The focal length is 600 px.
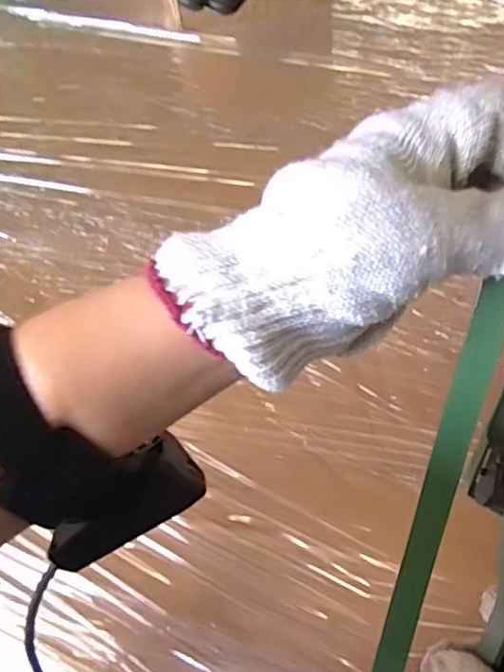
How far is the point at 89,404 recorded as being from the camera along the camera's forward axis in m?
0.215

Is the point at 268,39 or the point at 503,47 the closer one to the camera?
the point at 503,47

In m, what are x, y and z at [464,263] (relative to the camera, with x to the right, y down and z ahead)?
(0.077, -0.025, 0.214)

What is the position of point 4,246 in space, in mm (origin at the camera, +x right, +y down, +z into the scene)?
(-228, -79, 607)

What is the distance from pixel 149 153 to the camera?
2.258 feet

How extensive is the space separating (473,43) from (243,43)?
0.274 m

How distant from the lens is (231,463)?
458 mm

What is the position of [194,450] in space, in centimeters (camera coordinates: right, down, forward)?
(-4.3, 9.0, 46.1)

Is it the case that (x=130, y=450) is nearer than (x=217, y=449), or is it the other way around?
(x=130, y=450)

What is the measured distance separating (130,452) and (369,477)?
25.0 cm

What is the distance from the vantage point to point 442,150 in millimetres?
219

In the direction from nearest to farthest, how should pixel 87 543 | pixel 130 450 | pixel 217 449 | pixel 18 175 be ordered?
1. pixel 130 450
2. pixel 87 543
3. pixel 217 449
4. pixel 18 175

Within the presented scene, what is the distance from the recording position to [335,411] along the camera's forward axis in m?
0.474

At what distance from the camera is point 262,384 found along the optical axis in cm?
21.9

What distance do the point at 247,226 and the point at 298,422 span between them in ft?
0.918

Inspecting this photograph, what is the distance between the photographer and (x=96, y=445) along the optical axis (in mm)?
227

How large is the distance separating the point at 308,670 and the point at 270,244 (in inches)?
12.05

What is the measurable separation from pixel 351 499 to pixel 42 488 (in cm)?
27.1

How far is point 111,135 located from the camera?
0.690 meters

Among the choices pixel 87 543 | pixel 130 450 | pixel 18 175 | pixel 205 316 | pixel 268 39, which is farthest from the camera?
pixel 268 39

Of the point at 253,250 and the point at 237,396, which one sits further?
the point at 237,396

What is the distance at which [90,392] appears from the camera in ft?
0.699
